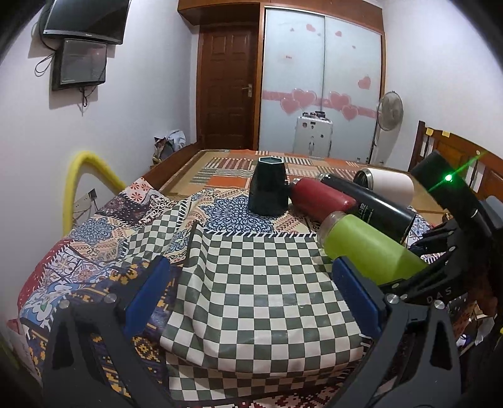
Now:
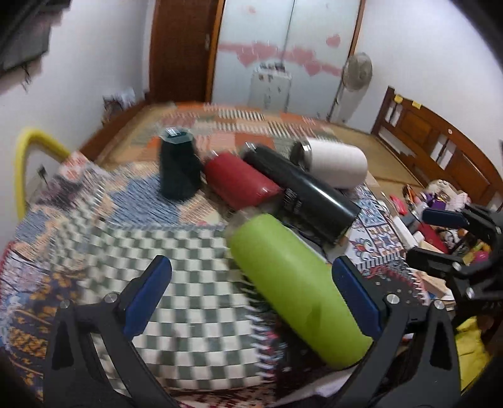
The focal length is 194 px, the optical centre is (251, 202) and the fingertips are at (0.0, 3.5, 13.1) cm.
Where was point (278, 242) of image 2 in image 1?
[367, 232]
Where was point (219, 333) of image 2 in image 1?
[326, 311]
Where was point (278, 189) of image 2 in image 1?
[354, 202]
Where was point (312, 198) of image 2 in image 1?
[379, 209]
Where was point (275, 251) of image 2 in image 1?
[366, 239]
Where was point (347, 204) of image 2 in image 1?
[407, 212]
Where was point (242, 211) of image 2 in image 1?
[332, 215]
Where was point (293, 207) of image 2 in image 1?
[366, 217]
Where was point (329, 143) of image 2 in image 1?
[383, 171]
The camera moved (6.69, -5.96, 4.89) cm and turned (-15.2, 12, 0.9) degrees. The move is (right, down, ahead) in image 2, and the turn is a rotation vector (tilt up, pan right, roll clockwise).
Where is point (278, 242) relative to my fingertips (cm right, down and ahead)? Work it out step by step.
Same point in image 1: (367, 232)
Lens distortion: large, but it has little effect on this depth
With the camera's turn undone = (367, 232) rotated by (15.2, -12, -0.9) degrees = (317, 178)
Shift in y = 178 - 242 = -64 px
Pixels from centre = 178 - 202 = -24 px
Depth = (focal length × move down - pixels from centre × move ahead) / shift = (194 × (-5.96) - (-24) × 4.89) / (-64) = (-1156.24 - (-117.36)) / (-64) = -1038.88 / (-64) = 16.2 cm
Right of the camera = (x - centre x) × depth / focal length = (278 - 251) × 16.2 / 194 = 2.3 cm
Down from the camera = (y - centre y) × depth / focal length = (242 - 202) × 16.2 / 194 = 3.3 cm
From the fingertips = (right, down, depth) - fingertips = (2.3, 3.3, 16.2) - (0.0, 3.5, 13.1) = (2.3, -0.2, 3.1) cm
Would the fingertips close on that exact spot? no
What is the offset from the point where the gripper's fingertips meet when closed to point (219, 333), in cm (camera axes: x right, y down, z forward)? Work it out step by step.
Same point in image 1: (326, 311)
Lens distortion: too large to triangulate
Estimated depth ≈ 14.5 cm
Right of the camera ≈ -2.9 cm
Down from the camera ≈ 11.9 cm
From the fingertips = (right, down, depth) - fingertips = (-2.9, 11.9, 14.5) - (0.0, 3.5, 13.1) = (-2.9, 8.4, 1.4) cm
Would the fingertips close on that exact spot? no
